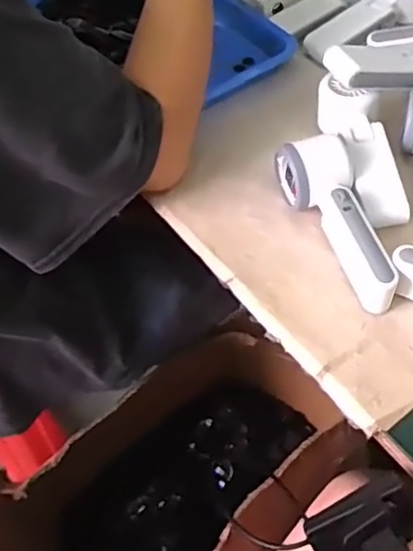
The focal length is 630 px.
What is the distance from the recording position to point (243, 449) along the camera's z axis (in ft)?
3.29

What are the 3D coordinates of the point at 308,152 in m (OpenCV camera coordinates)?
(0.086, -0.103, 0.523)

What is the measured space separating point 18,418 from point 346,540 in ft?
1.55

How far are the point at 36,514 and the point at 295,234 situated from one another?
1.745ft

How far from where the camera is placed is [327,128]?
1.901ft

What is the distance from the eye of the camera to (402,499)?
38.3 centimetres

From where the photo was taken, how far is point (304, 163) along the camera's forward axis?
51.9 centimetres

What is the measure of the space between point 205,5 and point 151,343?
0.37 meters

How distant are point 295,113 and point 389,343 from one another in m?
0.30

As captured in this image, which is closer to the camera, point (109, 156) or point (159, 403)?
point (109, 156)

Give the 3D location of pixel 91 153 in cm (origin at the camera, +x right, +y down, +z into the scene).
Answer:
(-8.6, -9.2, 48.4)

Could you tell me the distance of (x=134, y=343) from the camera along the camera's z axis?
0.73m

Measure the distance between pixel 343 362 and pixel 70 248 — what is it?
258mm

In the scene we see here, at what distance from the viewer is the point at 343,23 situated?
681 millimetres

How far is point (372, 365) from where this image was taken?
46.0 centimetres

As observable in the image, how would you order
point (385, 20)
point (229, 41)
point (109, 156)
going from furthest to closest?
point (229, 41) → point (385, 20) → point (109, 156)

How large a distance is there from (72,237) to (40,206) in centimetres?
5.1

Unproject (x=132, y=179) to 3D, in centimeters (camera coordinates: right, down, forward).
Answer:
(-6.0, -8.0, 52.8)

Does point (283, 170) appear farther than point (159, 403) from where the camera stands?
No

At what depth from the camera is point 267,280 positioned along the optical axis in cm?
51.3

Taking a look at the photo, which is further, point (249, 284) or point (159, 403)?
point (159, 403)

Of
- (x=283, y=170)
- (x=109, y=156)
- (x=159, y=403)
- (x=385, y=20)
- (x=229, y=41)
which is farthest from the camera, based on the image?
(x=159, y=403)

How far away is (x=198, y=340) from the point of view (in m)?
0.82
